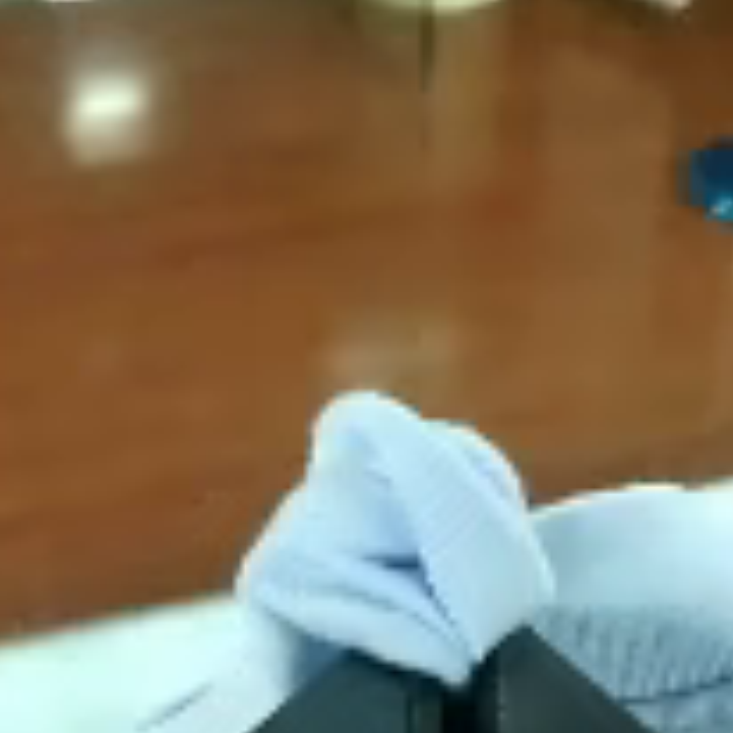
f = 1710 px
(1) Between point (96, 572) and point (160, 686), what's closest to the camera?
Solution: point (160, 686)
(2) Between point (10, 587) and point (153, 679), what's closest to the camera?
Solution: point (153, 679)
(3) Any idea how far point (153, 679) is from point (10, 587), in meters? Digits only.
Solution: 0.81
